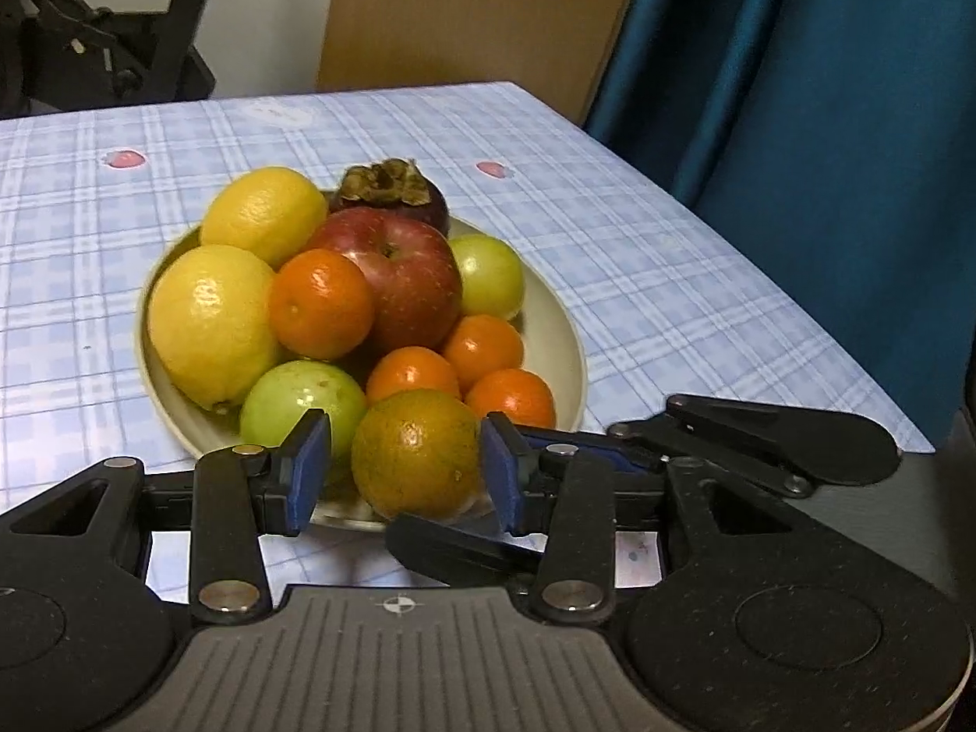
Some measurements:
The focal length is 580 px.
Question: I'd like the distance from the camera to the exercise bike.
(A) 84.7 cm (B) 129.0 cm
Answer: A

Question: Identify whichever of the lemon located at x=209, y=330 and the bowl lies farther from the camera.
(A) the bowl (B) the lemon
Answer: A

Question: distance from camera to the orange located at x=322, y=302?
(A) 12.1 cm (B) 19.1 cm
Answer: B

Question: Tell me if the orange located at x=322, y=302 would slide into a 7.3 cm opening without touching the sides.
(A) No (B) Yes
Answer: B

